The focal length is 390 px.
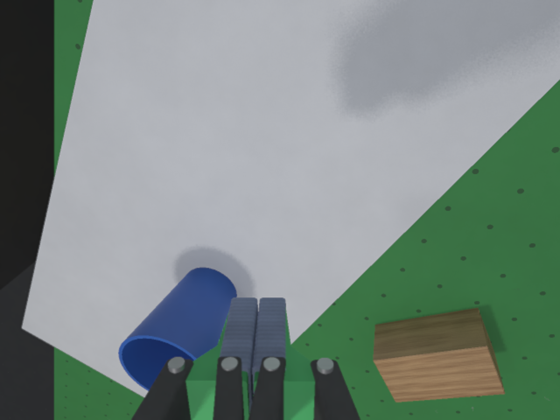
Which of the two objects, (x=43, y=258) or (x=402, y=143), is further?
(x=43, y=258)

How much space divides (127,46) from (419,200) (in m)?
0.23

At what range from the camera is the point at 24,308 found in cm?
188.0

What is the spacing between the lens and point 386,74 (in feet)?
0.80

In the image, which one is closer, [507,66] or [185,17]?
[507,66]

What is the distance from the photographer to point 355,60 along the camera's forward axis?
0.24 metres

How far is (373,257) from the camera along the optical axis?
316mm

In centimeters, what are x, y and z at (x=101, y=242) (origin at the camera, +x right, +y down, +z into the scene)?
(-17.6, 3.2, 38.6)

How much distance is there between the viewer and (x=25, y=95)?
0.75 meters

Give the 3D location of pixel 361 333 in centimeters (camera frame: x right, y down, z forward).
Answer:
(7.6, 11.4, 36.3)

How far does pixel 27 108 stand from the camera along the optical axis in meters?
0.77

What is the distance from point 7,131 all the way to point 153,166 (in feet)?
1.98

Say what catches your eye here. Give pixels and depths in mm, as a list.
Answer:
- cup (178, 325): 298 mm
- block (437, 357): 301 mm

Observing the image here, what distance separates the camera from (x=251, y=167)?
0.30m

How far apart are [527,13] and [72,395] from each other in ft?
2.21

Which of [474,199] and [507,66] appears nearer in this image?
[507,66]

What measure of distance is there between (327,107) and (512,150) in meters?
0.12

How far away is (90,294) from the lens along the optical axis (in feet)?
1.42
